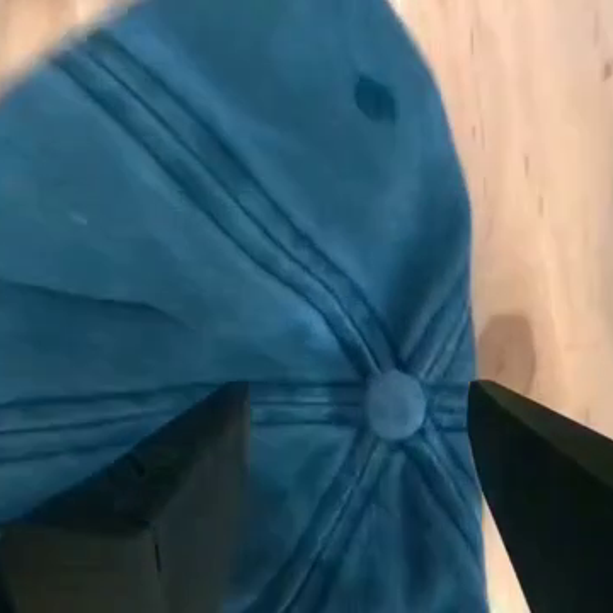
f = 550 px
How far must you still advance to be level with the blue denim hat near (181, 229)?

Roughly 43 millimeters.

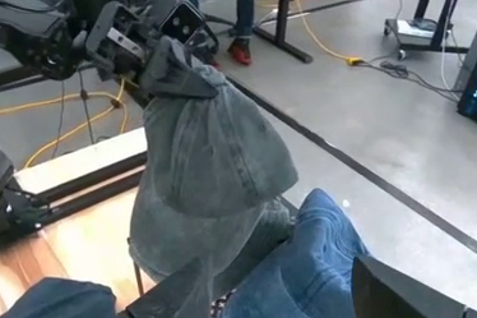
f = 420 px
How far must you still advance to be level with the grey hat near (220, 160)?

Roughly 301 millimeters.

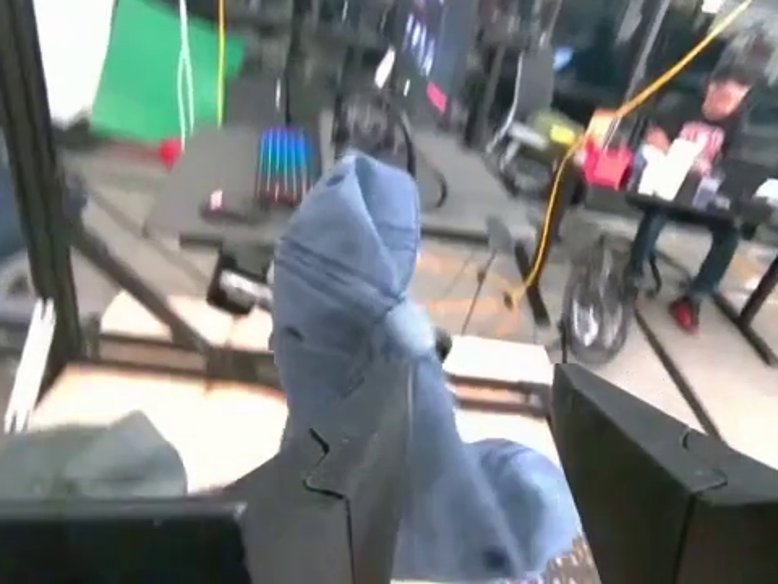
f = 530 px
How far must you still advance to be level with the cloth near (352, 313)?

Roughly 66 millimeters.

